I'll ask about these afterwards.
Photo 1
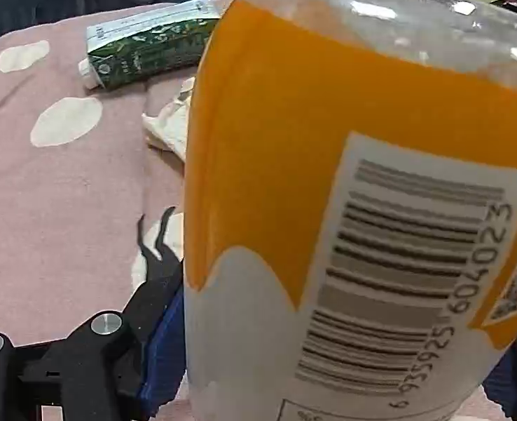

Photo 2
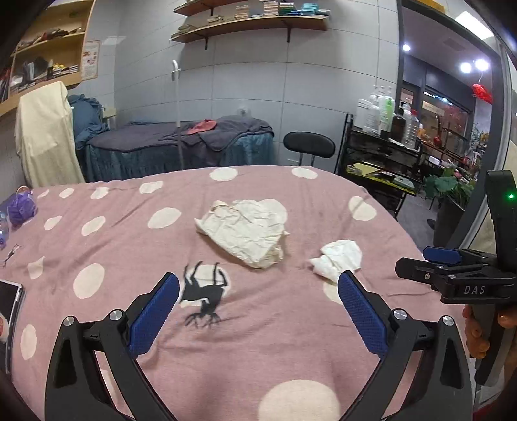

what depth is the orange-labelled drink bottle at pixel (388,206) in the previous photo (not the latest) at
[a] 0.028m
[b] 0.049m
[b]
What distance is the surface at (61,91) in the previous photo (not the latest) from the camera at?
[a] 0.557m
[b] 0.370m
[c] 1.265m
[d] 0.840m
[b]
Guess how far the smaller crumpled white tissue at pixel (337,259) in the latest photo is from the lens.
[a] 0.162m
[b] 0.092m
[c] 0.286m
[c]
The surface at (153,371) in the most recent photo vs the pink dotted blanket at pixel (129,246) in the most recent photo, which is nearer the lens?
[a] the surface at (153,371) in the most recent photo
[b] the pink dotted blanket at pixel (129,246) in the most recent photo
[a]
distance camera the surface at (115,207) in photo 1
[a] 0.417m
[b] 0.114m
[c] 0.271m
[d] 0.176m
[c]
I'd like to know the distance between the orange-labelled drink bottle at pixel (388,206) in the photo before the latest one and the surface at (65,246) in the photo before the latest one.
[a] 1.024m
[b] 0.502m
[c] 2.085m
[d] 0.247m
[d]
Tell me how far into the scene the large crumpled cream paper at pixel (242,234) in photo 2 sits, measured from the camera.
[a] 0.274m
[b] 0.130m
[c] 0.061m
[a]
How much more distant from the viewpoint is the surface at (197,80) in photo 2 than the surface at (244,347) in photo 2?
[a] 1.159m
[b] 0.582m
[a]
